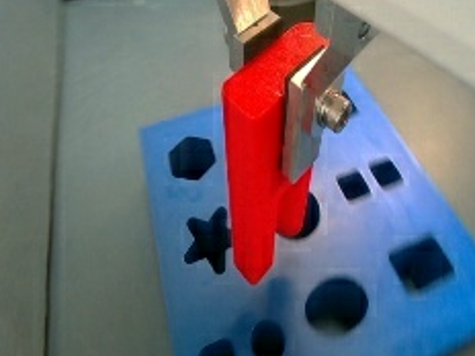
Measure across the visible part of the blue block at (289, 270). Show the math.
Real span ≈ 22.8 cm
Opposite edges: (165, 302), (463, 227)
Apparent span = √((463 - 165)² + (302 - 227)²) = 307 px
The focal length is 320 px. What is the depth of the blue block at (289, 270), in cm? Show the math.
Distance from the camera = focal length · real span / apparent span = 320 · 22.8 / 307 = 23.8 cm
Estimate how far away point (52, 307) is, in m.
0.27
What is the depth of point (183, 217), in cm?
25.2
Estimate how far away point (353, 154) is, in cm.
28.5
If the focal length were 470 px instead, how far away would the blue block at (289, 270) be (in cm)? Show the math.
Distance from the camera = focal length · real span / apparent span = 470 · 22.8 / 307 = 34.9 cm
